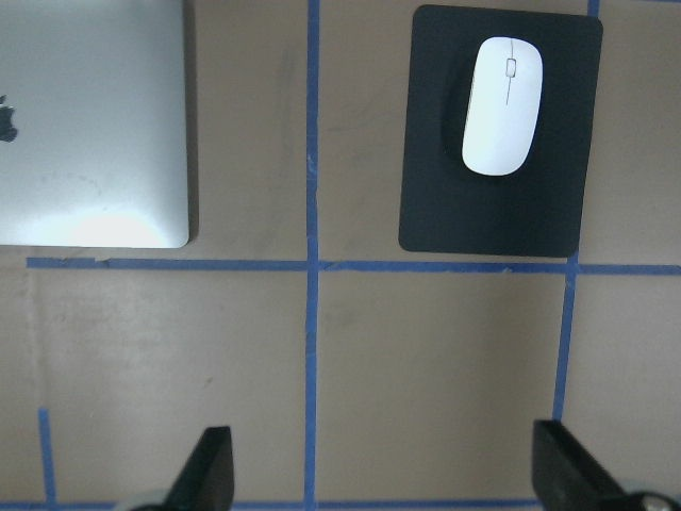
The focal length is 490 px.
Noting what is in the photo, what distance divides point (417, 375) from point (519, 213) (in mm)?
177

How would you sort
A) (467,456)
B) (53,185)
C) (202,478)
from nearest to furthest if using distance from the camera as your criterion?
(202,478) → (53,185) → (467,456)

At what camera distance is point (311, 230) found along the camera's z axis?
1.432ft

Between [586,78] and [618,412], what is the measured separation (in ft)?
1.047

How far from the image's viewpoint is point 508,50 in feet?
1.311

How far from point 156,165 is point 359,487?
0.354 metres

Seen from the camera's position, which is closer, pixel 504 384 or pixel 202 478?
pixel 202 478

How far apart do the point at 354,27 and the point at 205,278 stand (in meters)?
0.251

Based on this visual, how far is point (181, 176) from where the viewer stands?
0.418 metres

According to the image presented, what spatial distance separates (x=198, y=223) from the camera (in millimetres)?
430

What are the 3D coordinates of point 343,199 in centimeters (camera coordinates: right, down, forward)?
(-0.3, -4.6, 43.3)

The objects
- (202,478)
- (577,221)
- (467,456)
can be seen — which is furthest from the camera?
(467,456)

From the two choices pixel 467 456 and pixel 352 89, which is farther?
pixel 467 456

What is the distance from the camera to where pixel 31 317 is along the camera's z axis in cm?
43.6

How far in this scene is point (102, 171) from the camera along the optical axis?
0.415 metres

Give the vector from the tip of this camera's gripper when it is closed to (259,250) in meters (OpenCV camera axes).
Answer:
(-0.089, -0.061, 0.277)

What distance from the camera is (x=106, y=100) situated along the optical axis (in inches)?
15.98

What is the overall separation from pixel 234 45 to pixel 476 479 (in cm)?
46.1

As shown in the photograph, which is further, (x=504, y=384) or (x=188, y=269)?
(x=504, y=384)

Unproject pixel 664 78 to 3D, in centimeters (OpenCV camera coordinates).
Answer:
(27.9, -15.3, 43.0)

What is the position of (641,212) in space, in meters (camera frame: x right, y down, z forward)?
(0.269, -0.036, 0.449)

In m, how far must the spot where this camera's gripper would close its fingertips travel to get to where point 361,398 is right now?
0.315

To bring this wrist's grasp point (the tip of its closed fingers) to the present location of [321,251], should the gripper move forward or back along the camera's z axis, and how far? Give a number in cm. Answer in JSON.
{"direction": "forward", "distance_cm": 28.0}

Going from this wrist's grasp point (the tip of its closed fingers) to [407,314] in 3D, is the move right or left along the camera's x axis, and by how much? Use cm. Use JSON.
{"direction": "right", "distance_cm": 4.5}

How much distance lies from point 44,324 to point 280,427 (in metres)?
0.233

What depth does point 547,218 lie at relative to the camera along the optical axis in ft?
1.461

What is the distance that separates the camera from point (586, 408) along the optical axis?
47.9 cm
